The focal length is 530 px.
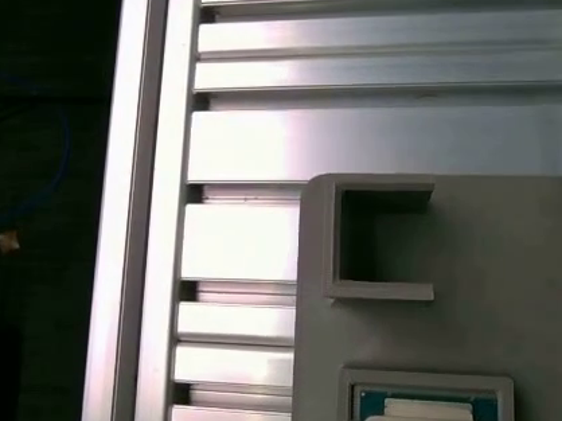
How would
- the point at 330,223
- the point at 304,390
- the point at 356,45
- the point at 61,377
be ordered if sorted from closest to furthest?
the point at 330,223 < the point at 304,390 < the point at 356,45 < the point at 61,377

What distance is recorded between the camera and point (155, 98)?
0.22m

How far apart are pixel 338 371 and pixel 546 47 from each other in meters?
0.15

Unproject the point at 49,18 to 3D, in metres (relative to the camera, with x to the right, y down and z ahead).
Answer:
(-0.473, -0.393, 1.114)

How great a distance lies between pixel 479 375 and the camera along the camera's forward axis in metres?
0.17

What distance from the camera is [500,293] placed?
18.4 centimetres

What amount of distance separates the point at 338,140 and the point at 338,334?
74 mm

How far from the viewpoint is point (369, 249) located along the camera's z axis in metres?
0.19

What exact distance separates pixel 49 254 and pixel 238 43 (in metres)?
0.93

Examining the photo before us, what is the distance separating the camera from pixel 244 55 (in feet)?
0.72

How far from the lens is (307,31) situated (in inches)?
8.53

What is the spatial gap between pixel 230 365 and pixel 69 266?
0.91 meters

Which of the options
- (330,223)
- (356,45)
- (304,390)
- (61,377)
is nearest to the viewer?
(330,223)

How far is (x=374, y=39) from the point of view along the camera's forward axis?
0.695 ft

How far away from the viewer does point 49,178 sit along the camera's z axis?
3.465 feet

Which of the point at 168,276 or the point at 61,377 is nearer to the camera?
the point at 168,276

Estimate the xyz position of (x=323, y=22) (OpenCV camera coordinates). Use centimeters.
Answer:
(1.7, -7.6, 21.6)

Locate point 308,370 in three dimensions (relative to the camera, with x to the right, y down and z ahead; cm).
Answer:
(1.0, 5.8, 19.1)

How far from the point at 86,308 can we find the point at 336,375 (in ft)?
2.98

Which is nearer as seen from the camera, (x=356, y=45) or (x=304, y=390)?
(x=304, y=390)

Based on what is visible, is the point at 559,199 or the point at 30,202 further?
the point at 30,202

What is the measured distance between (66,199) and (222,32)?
90.9cm

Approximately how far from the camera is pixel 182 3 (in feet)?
0.74
